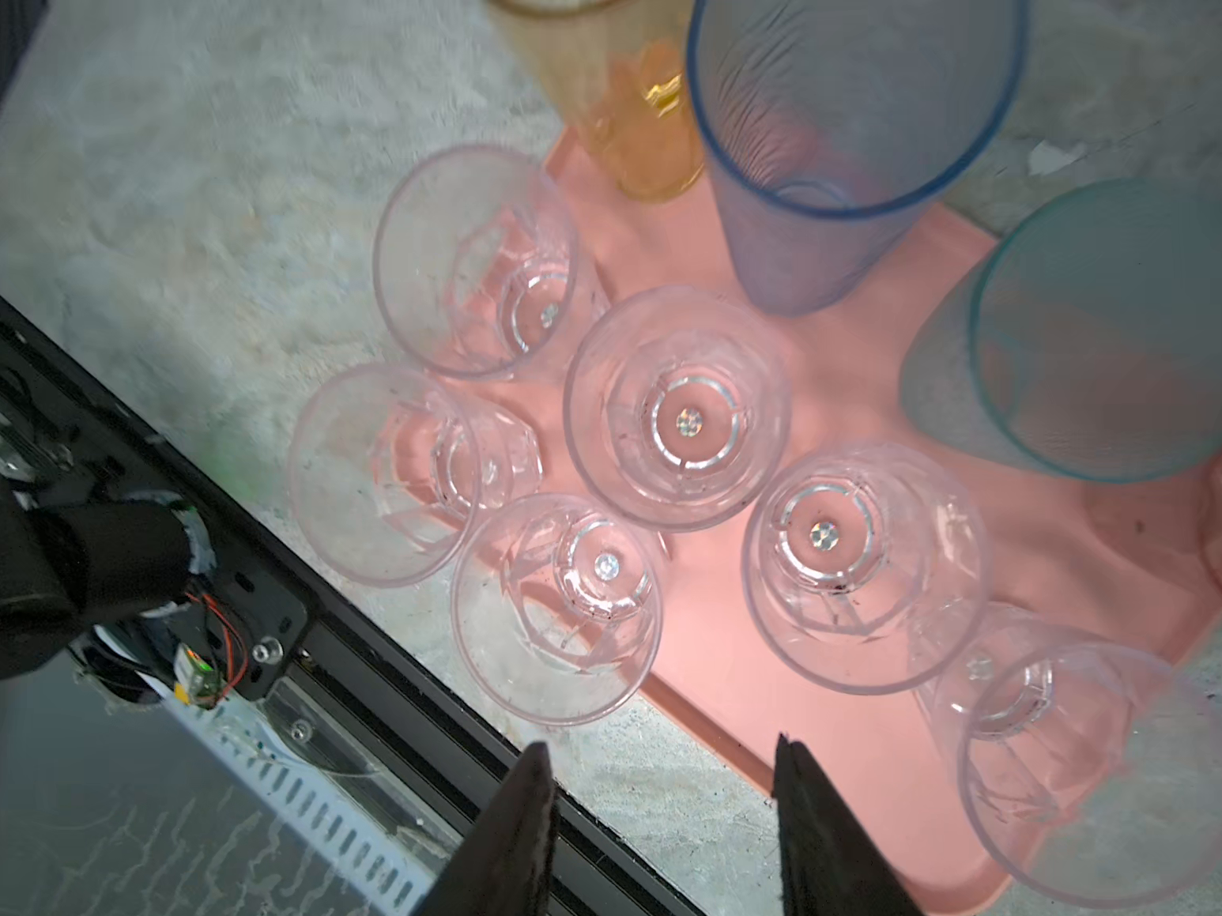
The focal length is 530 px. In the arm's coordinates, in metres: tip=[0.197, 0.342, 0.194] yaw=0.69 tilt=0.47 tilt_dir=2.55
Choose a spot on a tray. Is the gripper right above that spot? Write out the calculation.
Tray: pixel (722, 683)
Going straight down, the gripper lands at: (708, 567)
Error right in the picture: about 0.008 m
Error up in the picture: about -0.057 m
Picture right, in the arm's axes = (cos(yaw), sin(yaw)) = (cos(0.69), sin(0.69)) = (0.771, 0.637)
Picture up, in the arm's axes = (-sin(yaw), cos(yaw)) = (-0.637, 0.771)
Move = error right * picture right + error up * picture up = 0.008 * (0.771, 0.637) + (-0.057) * (-0.637, 0.771) = (0.042, -0.039) m
Target = tip + move = (0.197, 0.342) + (0.042, -0.039) = (0.239, 0.303) m
Distance to move = sqrt(0.042^2 + (-0.039)^2) = 0.057 m
Lined up (within 0.02 m)? 0.057 >= 0.02, so no
